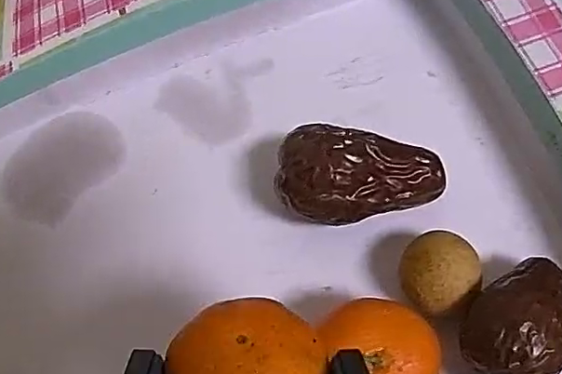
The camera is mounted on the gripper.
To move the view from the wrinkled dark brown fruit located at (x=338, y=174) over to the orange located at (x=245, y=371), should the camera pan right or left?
left

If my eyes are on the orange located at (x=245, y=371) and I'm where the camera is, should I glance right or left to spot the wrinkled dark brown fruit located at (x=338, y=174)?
right

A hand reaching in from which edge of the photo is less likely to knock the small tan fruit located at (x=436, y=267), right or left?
left

